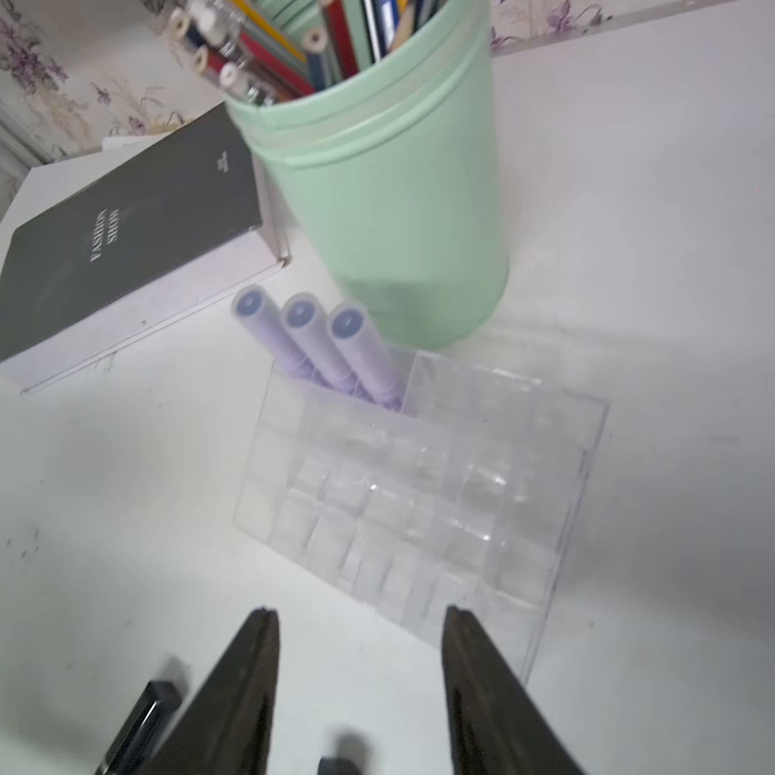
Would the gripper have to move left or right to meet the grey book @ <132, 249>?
left
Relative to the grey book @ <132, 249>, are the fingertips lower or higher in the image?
lower
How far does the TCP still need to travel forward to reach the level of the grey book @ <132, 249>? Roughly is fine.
29 cm
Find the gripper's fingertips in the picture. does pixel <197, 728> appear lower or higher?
lower
